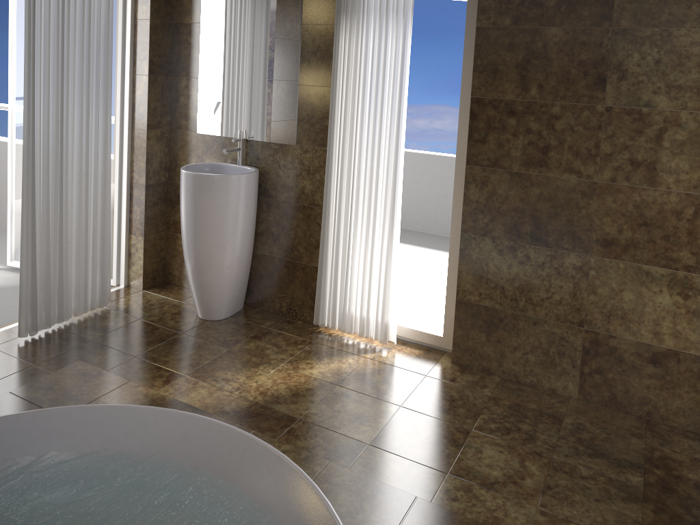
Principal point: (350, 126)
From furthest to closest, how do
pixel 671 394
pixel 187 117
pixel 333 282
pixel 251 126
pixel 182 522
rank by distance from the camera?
pixel 187 117
pixel 251 126
pixel 333 282
pixel 671 394
pixel 182 522

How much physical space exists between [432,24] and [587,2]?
50.0ft

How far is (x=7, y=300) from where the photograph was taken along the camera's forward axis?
3.71 meters

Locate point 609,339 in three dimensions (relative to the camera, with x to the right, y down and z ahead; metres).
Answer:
(1.22, 1.00, 2.78)

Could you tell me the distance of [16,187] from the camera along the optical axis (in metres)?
4.21

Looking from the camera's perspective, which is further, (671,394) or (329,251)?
(329,251)

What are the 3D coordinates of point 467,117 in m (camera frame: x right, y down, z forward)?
(0.63, -0.05, 3.15)

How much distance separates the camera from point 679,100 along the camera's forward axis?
2.60m

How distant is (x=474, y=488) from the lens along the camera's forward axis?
219cm

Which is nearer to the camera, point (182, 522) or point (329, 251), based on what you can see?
point (182, 522)

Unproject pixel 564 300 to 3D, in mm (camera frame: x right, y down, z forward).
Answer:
(1041, 844, 2869)

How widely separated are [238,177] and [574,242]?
1.81 metres

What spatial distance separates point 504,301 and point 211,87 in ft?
7.18

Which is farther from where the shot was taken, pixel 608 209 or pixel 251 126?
pixel 251 126

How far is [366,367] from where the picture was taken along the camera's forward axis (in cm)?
306

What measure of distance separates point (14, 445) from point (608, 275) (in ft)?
8.30

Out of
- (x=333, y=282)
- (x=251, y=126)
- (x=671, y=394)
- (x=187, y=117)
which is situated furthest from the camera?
(x=187, y=117)

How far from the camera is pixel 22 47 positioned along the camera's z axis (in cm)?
411

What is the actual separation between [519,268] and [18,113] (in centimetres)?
349

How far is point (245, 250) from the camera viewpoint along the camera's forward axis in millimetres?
3499

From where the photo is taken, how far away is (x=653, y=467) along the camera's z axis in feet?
7.78

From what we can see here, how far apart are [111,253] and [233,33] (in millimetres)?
1709

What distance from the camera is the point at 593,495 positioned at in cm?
219
